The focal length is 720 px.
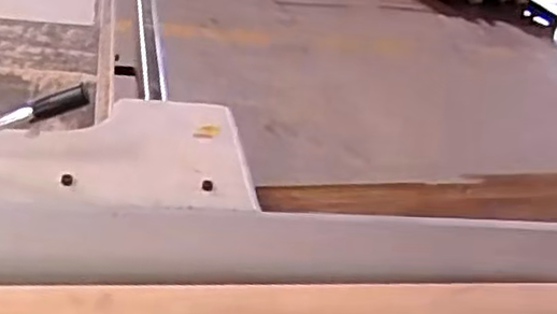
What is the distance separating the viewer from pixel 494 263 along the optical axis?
0.64 metres

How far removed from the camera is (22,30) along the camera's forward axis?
1012 millimetres

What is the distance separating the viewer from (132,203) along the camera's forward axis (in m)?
0.61

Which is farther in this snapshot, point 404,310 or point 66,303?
point 404,310

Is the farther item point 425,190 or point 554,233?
point 425,190

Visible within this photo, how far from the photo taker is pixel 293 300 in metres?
0.57

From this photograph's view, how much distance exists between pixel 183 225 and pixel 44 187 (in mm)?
133

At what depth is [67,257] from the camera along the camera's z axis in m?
0.56

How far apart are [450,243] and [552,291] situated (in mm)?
103

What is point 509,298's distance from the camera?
63.0 cm

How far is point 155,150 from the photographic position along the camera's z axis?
26.91 inches

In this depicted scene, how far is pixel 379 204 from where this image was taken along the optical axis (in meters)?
1.37

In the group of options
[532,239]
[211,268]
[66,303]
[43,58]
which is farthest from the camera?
[43,58]

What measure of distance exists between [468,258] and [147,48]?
71.2 cm

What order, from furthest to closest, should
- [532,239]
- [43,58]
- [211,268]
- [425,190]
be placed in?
1. [425,190]
2. [43,58]
3. [532,239]
4. [211,268]

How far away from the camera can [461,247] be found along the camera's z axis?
2.044 feet

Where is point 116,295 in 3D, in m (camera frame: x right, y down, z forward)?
(-0.122, 0.103, 0.546)

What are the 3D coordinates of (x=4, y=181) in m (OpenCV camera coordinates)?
(-0.232, 0.021, 0.601)

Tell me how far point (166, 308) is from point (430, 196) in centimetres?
93.7

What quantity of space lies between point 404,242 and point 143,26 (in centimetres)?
75.9

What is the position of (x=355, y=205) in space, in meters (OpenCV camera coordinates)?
(0.142, 0.089, 1.369)

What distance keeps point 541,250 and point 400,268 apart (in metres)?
0.13

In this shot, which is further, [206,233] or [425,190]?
[425,190]
